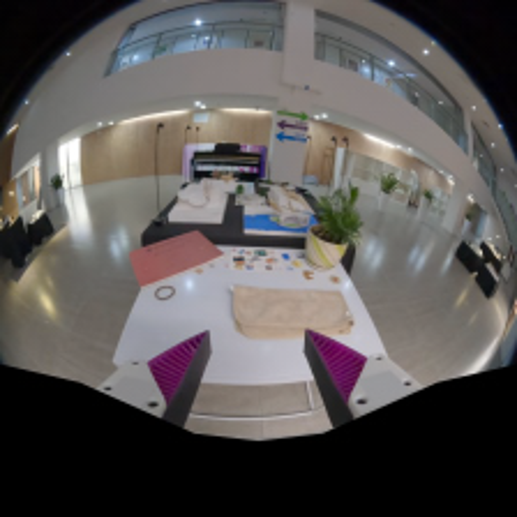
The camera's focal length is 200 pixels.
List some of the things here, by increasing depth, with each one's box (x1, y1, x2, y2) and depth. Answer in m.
1. beige folded cloth: [233, 286, 353, 339], 0.610 m
2. potted green plant: [305, 185, 362, 270], 0.709 m
3. red folder: [129, 231, 222, 286], 0.773 m
4. potted green plant: [379, 173, 399, 210], 4.045 m

